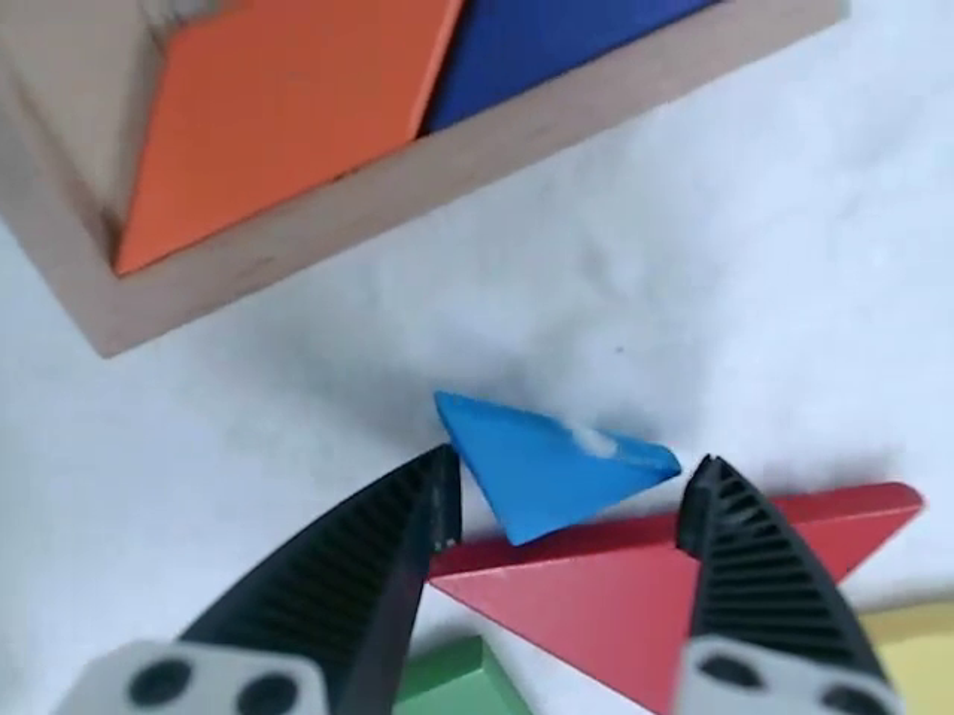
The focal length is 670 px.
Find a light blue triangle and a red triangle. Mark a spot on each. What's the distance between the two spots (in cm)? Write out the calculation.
Light blue triangle: pixel (544, 462), depth ≈ 11.7 cm
Red triangle: pixel (656, 589), depth ≈ 13.3 cm
Gap in the image plane ≈ 3.6 cm
Depth gap = 13.3 - 11.7 = 1.6 cm
Distance = √(gap in the image plane² + depth gap²) = √(3.6² + 1.6²) = 3.9 cm
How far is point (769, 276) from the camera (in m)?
0.119
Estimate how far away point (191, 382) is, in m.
0.117
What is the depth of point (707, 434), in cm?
13.1
